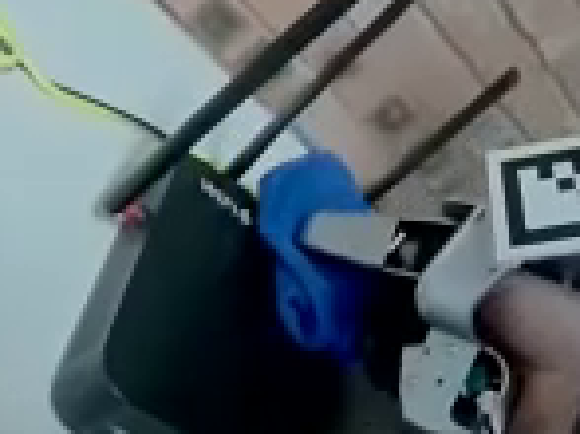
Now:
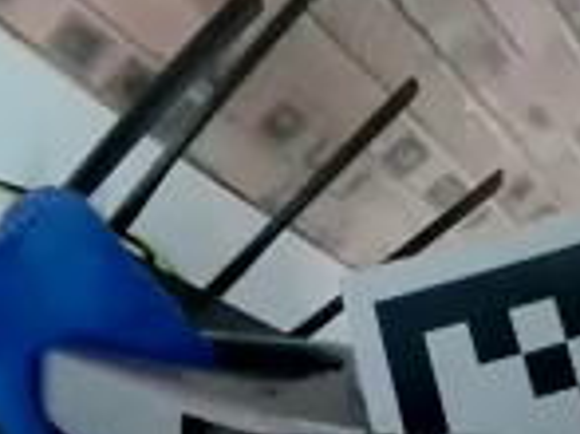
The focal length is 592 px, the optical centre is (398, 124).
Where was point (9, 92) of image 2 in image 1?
[155, 53]
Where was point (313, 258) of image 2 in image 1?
hidden
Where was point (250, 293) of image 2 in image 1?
hidden
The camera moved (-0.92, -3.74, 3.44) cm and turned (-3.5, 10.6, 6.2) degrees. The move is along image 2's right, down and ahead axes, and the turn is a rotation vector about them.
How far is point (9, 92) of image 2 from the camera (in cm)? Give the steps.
Same point in image 1: (155, 53)
Lens distortion: too large to triangulate
Estimated depth: about 40.1 cm
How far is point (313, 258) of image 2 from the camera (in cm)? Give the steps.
Same point in image 1: hidden, so can't triangulate
Estimated depth: about 64.7 cm
